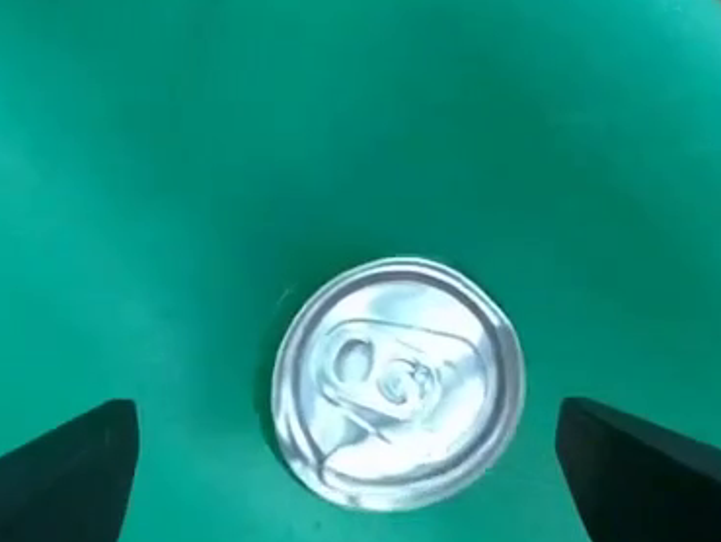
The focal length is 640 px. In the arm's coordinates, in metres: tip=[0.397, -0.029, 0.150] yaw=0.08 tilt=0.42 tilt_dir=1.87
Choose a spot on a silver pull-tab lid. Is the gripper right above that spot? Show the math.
Silver pull-tab lid: pixel (398, 385)
Where the gripper would land: (363, 414)
Error right in the picture ≈ 0.008 m
Error up in the picture ≈ 0.006 m
Picture right, in the arm's axes = (cos(yaw), sin(yaw)) = (cos(0.08), sin(0.08)) = (0.997, 0.080)
Picture up, in the arm's axes = (-sin(yaw), cos(yaw)) = (-0.080, 0.997)
Move = error right · picture right + error up · picture up = 0.008 · (0.997, 0.080) + 0.006 · (-0.080, 0.997) = (0.007, 0.007) m
New position = tip + move = (0.397, -0.029) + (0.007, 0.007) = (0.404, -0.022) m
Length of the move = √(0.007² + 0.007²) = 0.010 m
Lined up (within 0.02 m)? 0.010 < 0.02, so yes
